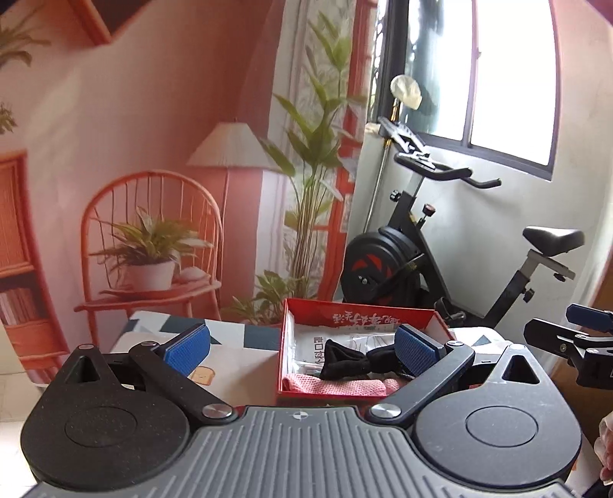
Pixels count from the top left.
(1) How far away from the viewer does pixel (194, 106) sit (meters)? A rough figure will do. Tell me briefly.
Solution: The camera sees pixel (194, 106) at a depth of 0.61 m.
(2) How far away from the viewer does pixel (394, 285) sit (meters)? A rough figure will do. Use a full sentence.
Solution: From the viewpoint of this photo, pixel (394, 285) is 1.22 m away.
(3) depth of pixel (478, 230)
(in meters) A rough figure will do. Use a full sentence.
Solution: The distance from the camera to pixel (478, 230) comes out to 1.13 m.
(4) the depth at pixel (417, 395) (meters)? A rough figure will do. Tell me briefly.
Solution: Pixel (417, 395) has a depth from the camera of 0.07 m.
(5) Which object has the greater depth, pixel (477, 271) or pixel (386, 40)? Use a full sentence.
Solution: Ranking pixel (477, 271) and pixel (386, 40) by depth, the farther comes out as pixel (386, 40).
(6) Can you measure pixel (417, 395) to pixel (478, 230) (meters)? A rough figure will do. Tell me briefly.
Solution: Going straight from pixel (417, 395) to pixel (478, 230) covers 1.34 m.
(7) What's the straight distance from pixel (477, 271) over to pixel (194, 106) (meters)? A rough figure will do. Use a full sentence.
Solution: Taking depth into account, pixel (477, 271) and pixel (194, 106) are 1.29 m apart.
